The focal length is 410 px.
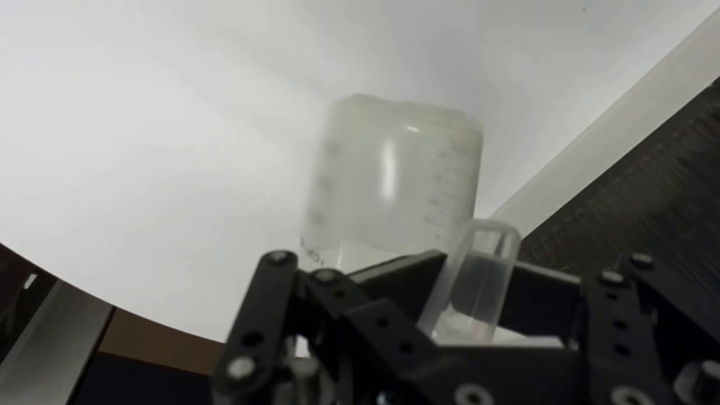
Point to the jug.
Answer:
[394,174]

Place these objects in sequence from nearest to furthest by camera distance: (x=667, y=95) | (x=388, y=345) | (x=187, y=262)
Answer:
(x=388, y=345) < (x=667, y=95) < (x=187, y=262)

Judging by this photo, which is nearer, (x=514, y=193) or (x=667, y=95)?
(x=667, y=95)

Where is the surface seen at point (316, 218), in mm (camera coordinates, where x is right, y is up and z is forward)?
(-39, -13, 364)

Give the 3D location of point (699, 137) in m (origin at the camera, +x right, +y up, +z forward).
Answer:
(0.210, 0.042, 0.257)

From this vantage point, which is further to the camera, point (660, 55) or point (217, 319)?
point (217, 319)

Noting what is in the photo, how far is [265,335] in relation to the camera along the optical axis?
9.4 centimetres

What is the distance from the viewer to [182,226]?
376 millimetres

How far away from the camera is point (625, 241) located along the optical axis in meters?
0.272

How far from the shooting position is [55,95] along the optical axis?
29.0 cm

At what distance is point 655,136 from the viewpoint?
28.1cm

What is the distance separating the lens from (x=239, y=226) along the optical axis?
38.0 centimetres

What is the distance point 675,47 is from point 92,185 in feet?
1.502

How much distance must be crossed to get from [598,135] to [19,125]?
43.3 centimetres

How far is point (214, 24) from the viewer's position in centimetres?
26.7

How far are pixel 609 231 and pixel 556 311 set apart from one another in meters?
0.191

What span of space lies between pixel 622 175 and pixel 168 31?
0.323m

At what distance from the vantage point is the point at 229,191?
1.160ft
